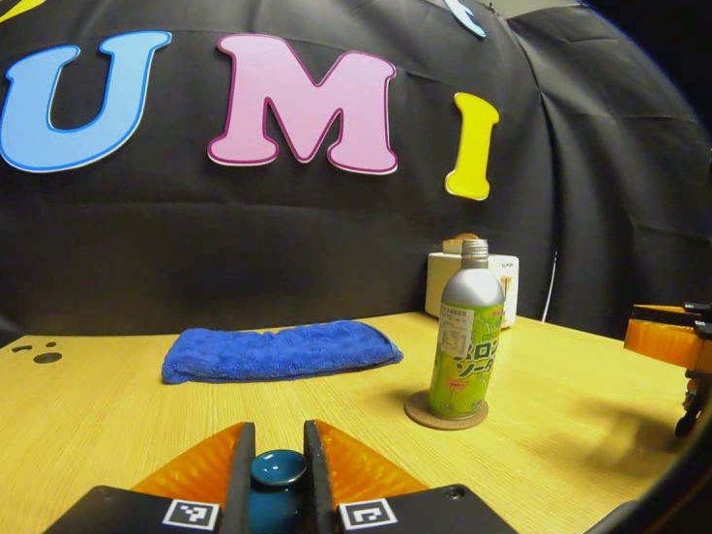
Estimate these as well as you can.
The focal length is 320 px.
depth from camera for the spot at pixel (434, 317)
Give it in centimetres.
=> 73.9 cm.
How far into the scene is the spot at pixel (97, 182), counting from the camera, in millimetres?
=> 360 mm.
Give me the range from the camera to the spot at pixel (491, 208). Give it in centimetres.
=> 76.7 cm.
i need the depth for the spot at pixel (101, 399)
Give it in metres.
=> 0.247 m.
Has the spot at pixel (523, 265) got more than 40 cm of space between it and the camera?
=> Yes.
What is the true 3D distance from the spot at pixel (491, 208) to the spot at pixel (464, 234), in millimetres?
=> 141 mm.
